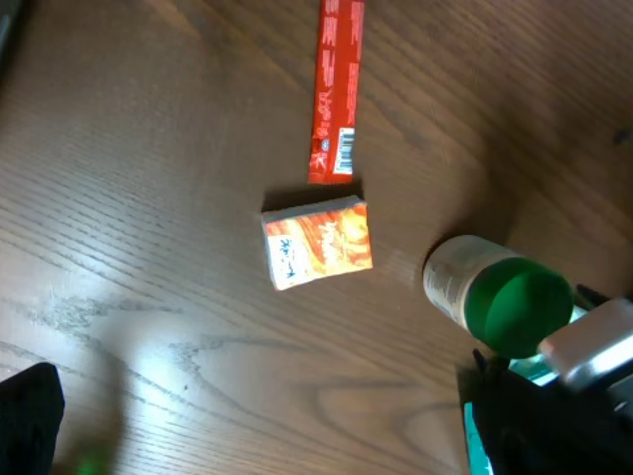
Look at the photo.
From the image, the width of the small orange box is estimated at 5.2cm.
